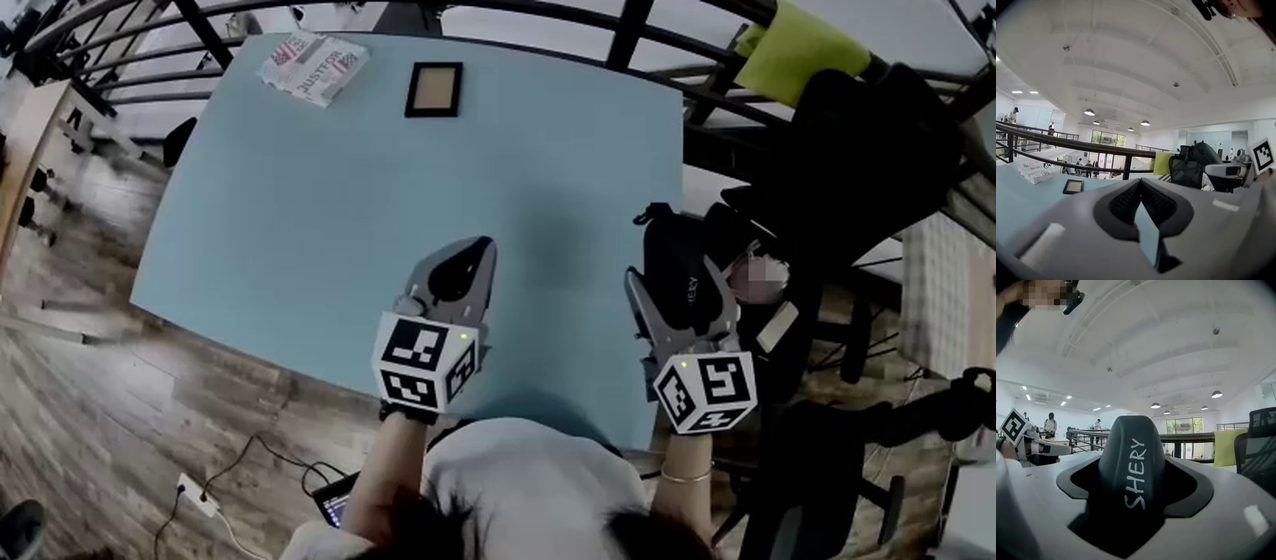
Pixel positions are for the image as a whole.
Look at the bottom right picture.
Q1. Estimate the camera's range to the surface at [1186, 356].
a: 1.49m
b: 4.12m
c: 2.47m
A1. c

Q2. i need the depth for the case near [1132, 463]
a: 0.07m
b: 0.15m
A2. a

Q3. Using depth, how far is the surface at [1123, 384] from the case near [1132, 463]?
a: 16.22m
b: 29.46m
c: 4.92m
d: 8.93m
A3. c

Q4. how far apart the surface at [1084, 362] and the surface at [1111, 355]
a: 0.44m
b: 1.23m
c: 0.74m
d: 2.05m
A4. b

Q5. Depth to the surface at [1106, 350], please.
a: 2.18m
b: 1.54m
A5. a

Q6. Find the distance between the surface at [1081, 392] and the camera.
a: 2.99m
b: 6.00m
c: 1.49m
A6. a

